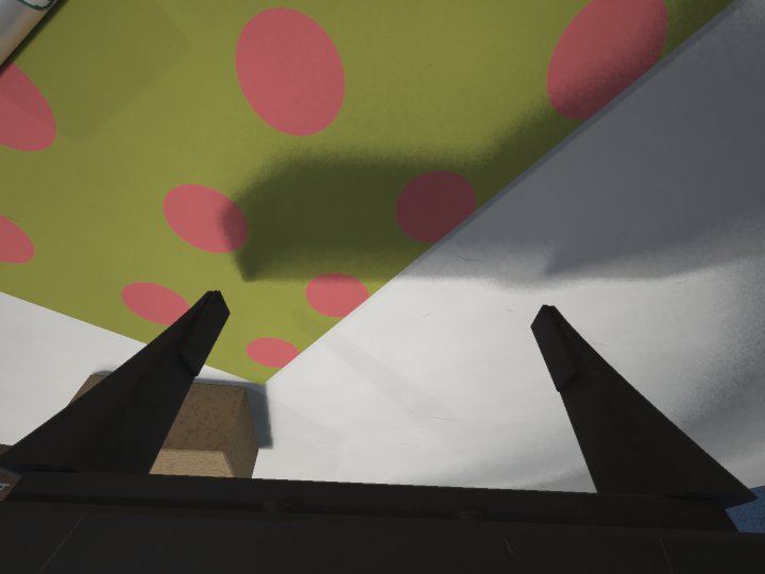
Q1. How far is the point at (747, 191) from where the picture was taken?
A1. Roughly 10 cm.

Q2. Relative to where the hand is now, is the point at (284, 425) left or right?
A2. Left.

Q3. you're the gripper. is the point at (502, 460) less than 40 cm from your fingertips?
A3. Yes.

